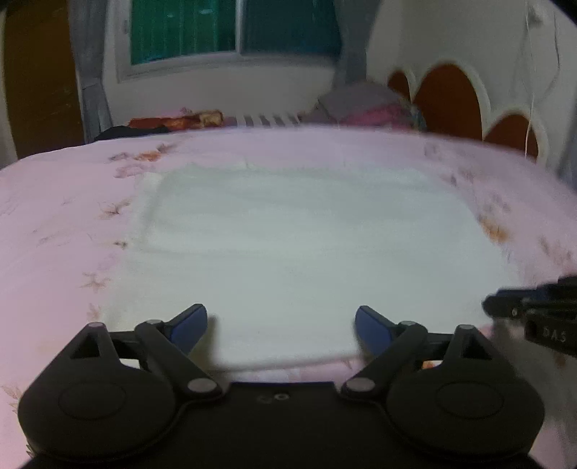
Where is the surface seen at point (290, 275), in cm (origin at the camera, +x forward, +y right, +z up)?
(19.4, 0.5, -2.1)

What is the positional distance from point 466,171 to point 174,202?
0.515 meters

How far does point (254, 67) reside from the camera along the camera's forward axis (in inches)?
60.03

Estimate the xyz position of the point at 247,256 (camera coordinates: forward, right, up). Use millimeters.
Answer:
(208, -28, -8)

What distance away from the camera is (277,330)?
157 mm

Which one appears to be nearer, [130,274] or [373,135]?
[130,274]

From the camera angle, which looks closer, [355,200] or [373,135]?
[355,200]

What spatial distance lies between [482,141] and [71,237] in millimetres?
1477

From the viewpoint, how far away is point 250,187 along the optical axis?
29.4 centimetres

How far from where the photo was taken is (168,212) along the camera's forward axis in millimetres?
250

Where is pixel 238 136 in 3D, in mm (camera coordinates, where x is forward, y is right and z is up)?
(443, -78, 192)

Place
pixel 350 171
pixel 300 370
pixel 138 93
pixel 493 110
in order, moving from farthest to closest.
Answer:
1. pixel 138 93
2. pixel 493 110
3. pixel 350 171
4. pixel 300 370

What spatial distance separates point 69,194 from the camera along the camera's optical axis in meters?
0.276

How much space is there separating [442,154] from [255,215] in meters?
0.470

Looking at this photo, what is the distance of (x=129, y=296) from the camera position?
6.58 inches

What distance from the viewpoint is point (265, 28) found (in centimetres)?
138.0

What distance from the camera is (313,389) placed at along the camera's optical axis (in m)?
0.061

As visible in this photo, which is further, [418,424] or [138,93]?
[138,93]

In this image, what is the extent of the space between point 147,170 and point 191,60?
1.635m

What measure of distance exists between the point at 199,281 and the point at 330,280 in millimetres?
94

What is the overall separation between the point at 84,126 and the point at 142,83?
499 mm

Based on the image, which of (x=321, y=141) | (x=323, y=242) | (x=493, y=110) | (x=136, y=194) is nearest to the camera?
(x=323, y=242)

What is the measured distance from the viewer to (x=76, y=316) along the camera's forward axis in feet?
0.484
